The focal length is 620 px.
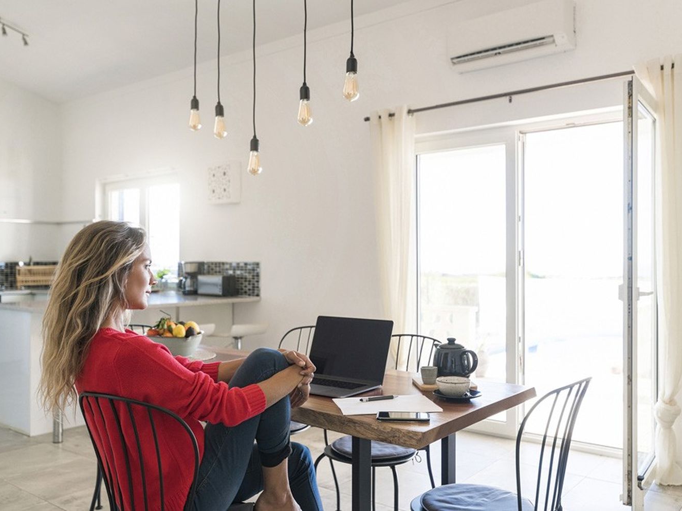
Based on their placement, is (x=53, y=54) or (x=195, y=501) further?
(x=53, y=54)

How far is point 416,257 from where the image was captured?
4.15 meters

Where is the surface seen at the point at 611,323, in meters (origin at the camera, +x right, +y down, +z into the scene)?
(1.68, 0.42, 3.83)

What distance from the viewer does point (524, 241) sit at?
12.4ft

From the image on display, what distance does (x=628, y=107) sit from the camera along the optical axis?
2.48 m

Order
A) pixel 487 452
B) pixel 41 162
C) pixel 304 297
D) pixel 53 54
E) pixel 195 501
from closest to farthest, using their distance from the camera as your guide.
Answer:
1. pixel 195 501
2. pixel 487 452
3. pixel 304 297
4. pixel 53 54
5. pixel 41 162

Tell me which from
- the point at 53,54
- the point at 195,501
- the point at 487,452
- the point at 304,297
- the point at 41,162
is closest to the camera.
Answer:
the point at 195,501

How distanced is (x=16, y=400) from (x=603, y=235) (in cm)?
388

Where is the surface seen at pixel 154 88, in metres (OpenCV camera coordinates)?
(-1.77, -1.59, 5.91)

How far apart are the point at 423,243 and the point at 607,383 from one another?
146cm

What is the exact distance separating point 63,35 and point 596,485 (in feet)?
17.1

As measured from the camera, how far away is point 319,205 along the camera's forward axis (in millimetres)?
4616

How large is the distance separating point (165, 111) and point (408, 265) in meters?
3.12

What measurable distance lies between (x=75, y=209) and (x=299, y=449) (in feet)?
19.1

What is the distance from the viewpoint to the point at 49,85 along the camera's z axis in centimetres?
653

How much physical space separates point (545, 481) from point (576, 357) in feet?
3.62

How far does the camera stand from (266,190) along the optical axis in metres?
5.00

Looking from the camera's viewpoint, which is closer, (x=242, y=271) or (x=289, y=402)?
(x=289, y=402)

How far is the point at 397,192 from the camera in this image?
3.99m

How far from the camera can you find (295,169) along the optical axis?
4788 millimetres

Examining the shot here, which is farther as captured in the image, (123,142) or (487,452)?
(123,142)

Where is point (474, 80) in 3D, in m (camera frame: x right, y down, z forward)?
(0.82, -1.08, 3.80)

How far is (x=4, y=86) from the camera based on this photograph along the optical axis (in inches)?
259
